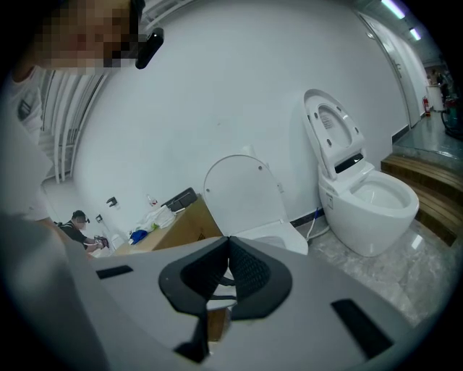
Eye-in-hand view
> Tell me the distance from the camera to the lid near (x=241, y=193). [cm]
51.8
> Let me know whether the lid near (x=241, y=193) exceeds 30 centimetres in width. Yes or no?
yes
